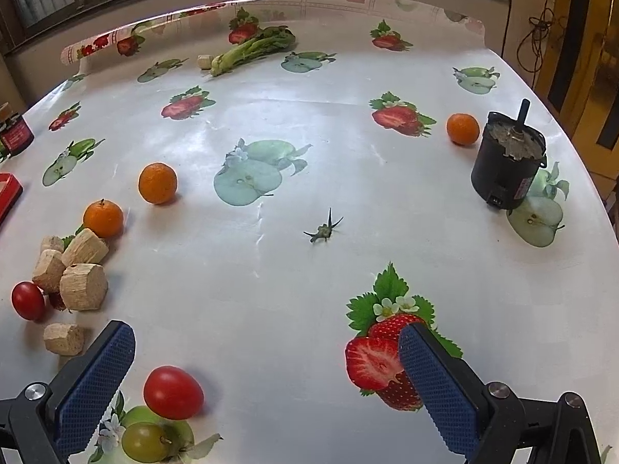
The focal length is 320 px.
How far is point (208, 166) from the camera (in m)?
0.293
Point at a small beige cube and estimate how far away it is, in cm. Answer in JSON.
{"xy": [61, 338], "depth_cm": 17.5}
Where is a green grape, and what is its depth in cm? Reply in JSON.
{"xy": [144, 443], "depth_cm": 13.4}
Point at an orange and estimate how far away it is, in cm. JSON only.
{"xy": [158, 181], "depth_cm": 25.2}
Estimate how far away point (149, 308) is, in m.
0.209
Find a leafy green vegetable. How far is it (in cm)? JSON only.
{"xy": [273, 39], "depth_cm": 44.0}
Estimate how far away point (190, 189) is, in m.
0.278
